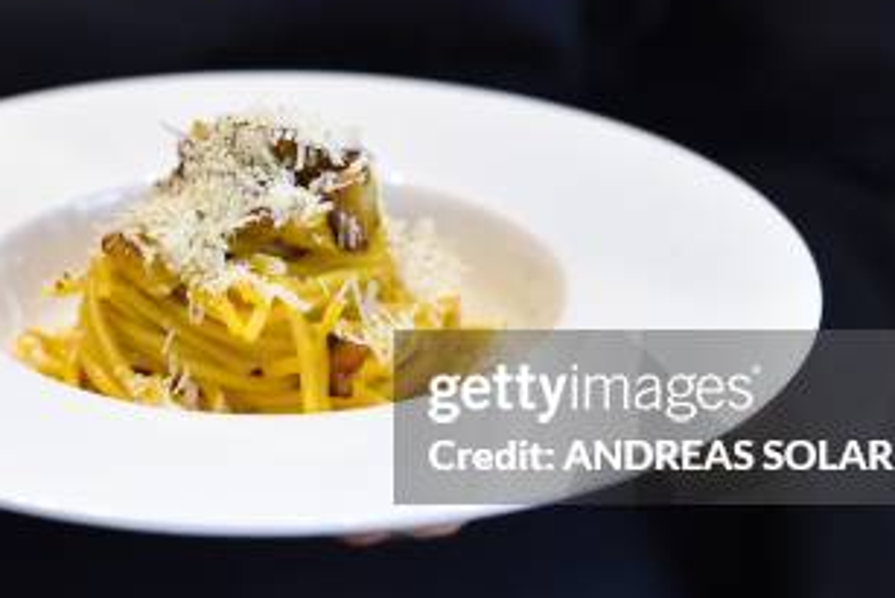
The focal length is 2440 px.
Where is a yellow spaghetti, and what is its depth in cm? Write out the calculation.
Pixel: (252, 278)
Endpoints: (18, 342), (427, 231)
Size in pixels = sqrt((427 - 18)**2 + (342 - 231)**2) = 424 px
Real size ~ 11.1 cm
Distance from the camera = focal length * real size / size in pixels = 2440 * 11.1 / 424 = 63.9 cm
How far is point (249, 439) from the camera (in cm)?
54.5
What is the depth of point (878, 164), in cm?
82.9
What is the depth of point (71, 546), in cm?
70.2
